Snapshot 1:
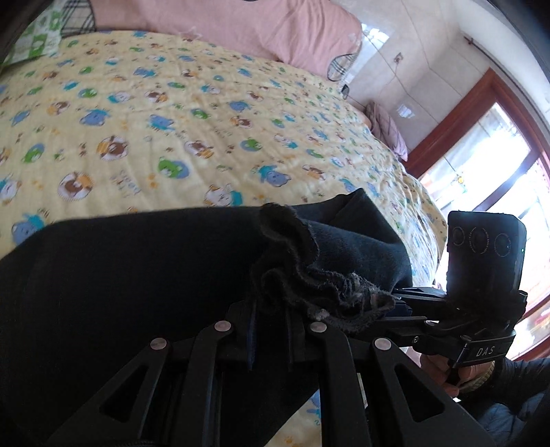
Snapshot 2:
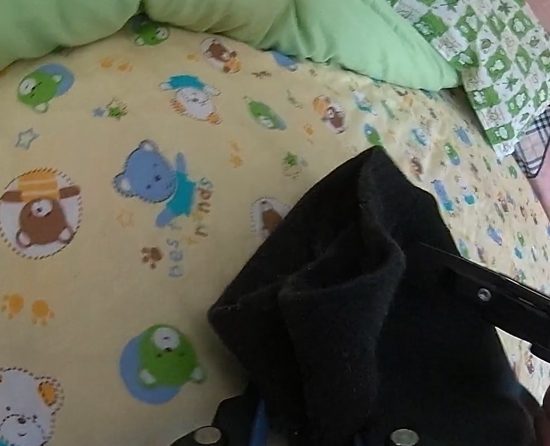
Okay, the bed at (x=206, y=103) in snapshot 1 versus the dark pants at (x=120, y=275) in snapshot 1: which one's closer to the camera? the dark pants
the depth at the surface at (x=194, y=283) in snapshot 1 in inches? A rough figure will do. 4 in
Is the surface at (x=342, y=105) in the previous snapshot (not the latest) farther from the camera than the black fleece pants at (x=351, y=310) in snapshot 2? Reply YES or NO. YES
